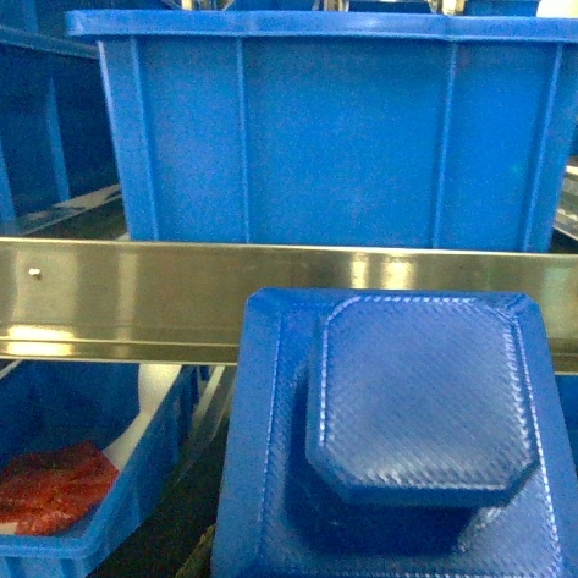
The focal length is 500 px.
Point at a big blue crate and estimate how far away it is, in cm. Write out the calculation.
Position in the image: (285, 127)
Opposite edges: (111, 122), (571, 135)
Span in pixels = sqrt((571 - 111)**2 + (135 - 122)**2) = 460 px
Physical span ~ 30.6 cm
Distance = focal length * physical span / span in pixels = 500 * 30.6 / 460 = 33.3 cm
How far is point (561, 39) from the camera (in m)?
0.299
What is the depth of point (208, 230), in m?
0.357
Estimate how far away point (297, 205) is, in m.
0.345
